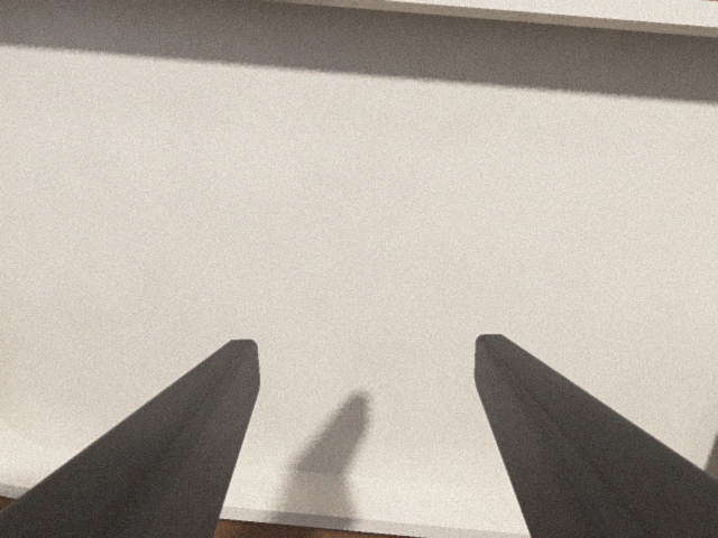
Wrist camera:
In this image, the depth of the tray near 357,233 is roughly 179 millimetres.
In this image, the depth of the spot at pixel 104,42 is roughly 163 millimetres.
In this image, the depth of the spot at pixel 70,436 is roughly 211 millimetres.
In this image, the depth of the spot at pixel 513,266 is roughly 181 millimetres.
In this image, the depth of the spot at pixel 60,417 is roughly 208 millimetres.
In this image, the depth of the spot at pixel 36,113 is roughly 170 millimetres.
